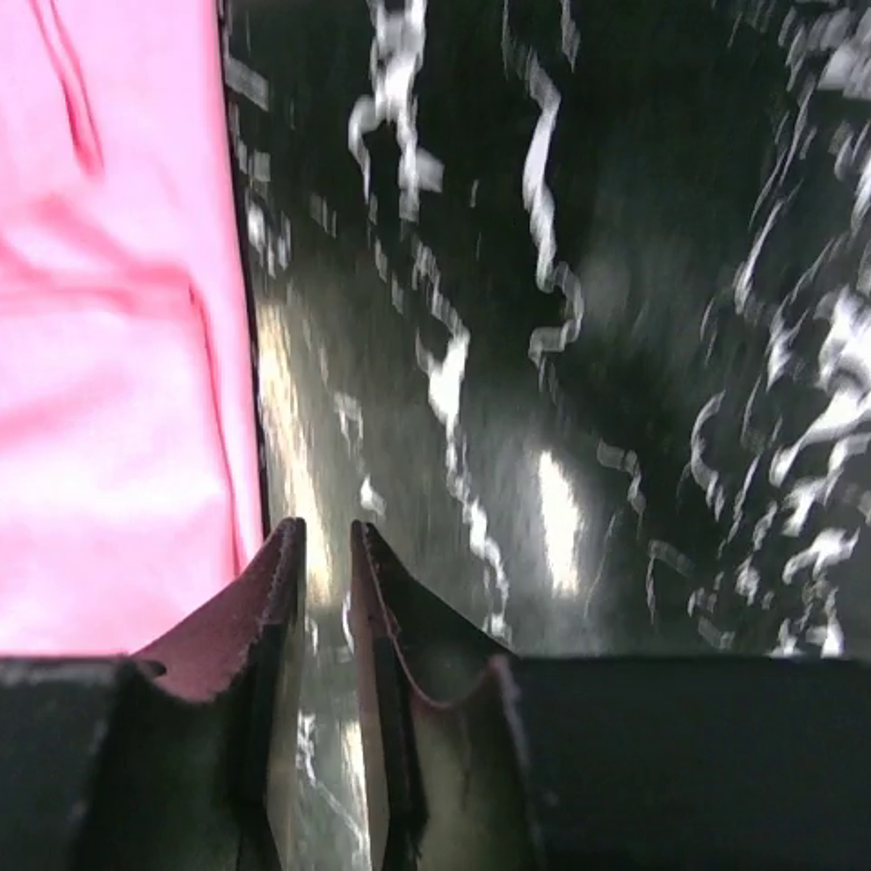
- Lateral shift needed to align the end effector with the pink cloth at (x=2, y=398) in inches? Answer in JSON. Use signs: + is right.
- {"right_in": -5.1}
- Would the gripper still be short of the pink cloth at (x=2, y=398) after advancing 2 inches in the direction it points? Answer in JSON.
- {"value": true}
